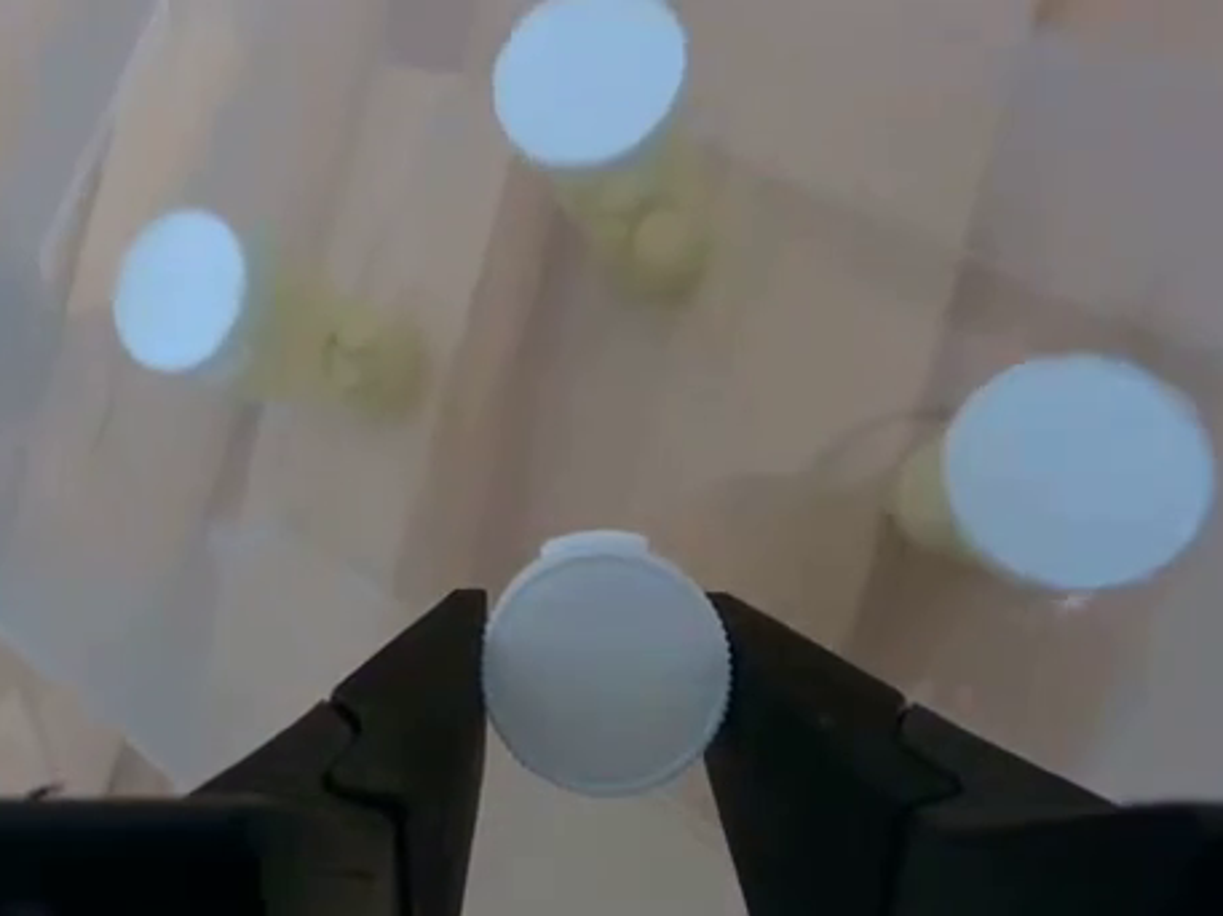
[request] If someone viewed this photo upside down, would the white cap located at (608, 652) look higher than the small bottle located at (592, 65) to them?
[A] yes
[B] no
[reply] [A]
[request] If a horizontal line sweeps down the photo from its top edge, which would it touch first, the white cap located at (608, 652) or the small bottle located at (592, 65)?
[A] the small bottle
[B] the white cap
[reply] [A]
